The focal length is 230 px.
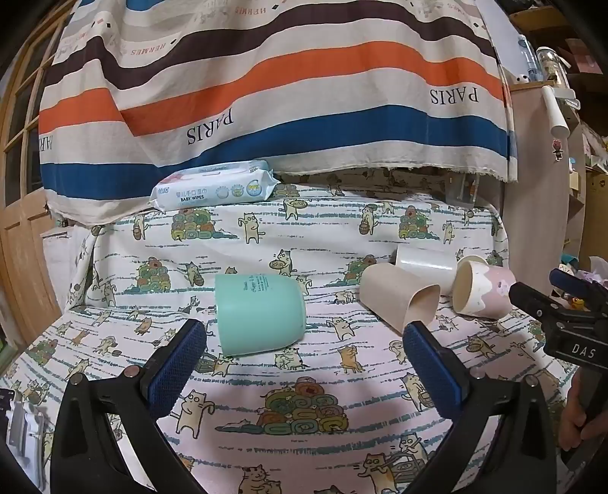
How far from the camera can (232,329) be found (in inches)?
7.98

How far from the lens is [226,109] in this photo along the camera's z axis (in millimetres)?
372

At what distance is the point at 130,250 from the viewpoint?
1.113 ft

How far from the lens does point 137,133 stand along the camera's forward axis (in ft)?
1.034

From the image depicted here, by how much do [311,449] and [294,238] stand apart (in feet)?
0.992

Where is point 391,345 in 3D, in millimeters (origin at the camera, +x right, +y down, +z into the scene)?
(108, 111, 254)

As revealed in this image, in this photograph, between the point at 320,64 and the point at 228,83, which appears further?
the point at 228,83

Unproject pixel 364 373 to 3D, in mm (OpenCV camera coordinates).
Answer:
(64, 124, 214)

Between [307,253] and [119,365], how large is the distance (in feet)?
1.091

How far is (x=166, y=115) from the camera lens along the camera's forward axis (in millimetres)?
324

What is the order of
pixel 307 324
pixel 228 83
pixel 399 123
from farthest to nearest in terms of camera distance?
pixel 228 83, pixel 399 123, pixel 307 324

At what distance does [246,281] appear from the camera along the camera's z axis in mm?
228

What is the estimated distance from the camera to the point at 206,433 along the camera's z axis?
13.8 cm

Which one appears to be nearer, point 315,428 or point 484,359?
point 315,428

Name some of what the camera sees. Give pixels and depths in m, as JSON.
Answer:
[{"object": "tabletop", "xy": [304, 380], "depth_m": 0.205}]

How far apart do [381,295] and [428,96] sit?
0.413 metres

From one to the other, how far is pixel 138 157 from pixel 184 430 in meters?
0.430

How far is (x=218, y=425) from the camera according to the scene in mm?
148
